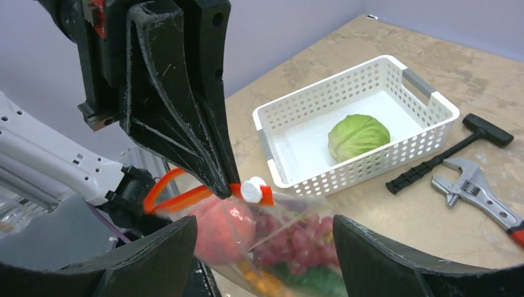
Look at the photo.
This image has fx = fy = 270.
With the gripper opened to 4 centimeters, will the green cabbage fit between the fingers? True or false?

false

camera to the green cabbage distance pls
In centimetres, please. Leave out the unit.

42.1

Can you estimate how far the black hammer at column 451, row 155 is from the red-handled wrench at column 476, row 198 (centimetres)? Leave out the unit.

8.3

